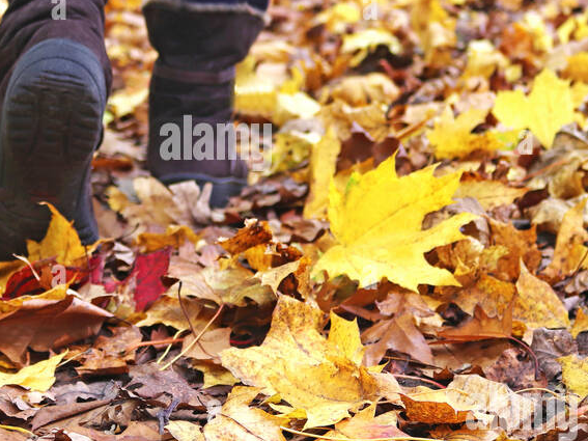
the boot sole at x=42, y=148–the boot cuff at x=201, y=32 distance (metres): 0.282
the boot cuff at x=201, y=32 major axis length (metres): 0.111
